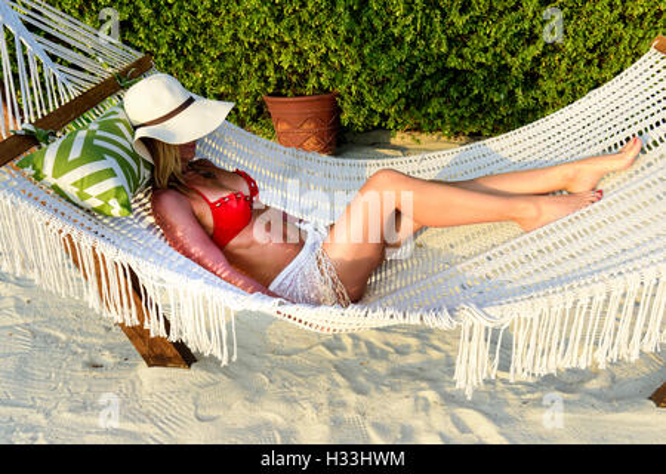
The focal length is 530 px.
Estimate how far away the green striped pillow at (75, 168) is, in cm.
136.9
